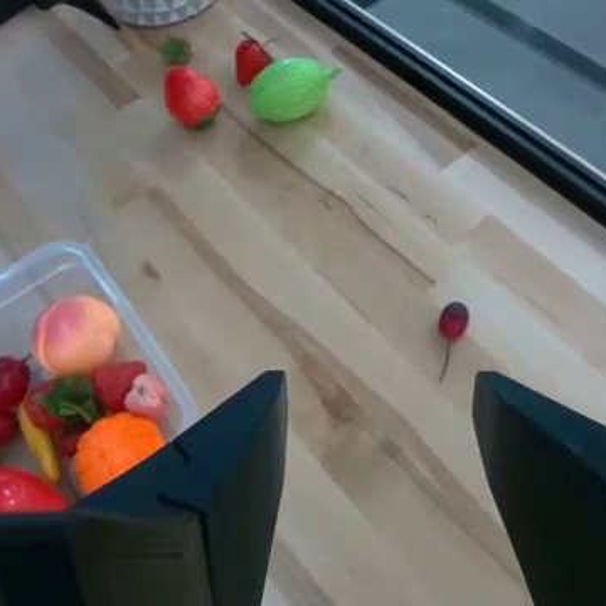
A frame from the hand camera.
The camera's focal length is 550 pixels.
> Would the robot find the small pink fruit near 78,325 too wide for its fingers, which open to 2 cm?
yes
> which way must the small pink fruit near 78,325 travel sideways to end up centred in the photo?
right
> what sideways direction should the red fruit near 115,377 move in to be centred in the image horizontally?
right
